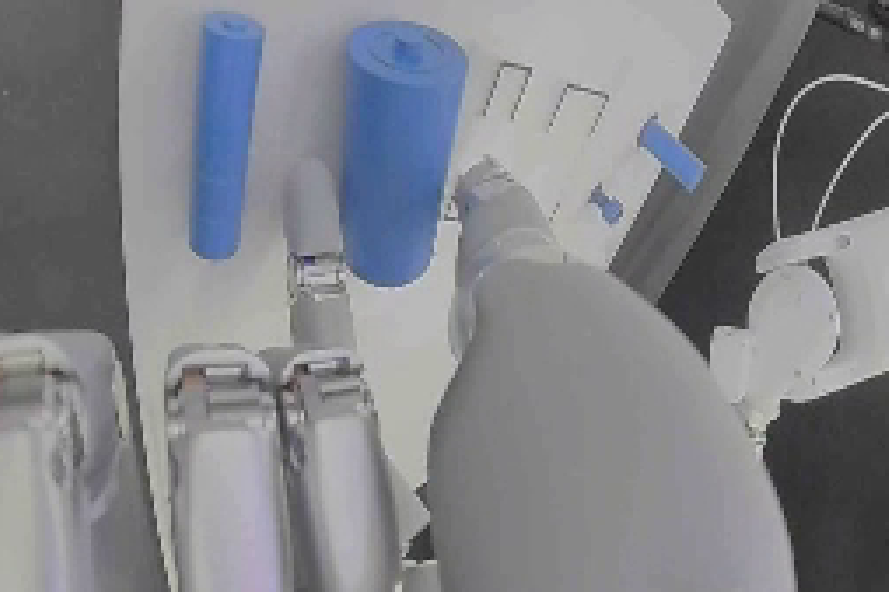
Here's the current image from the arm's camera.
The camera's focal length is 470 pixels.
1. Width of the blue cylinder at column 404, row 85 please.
I'd put it at 29 mm.
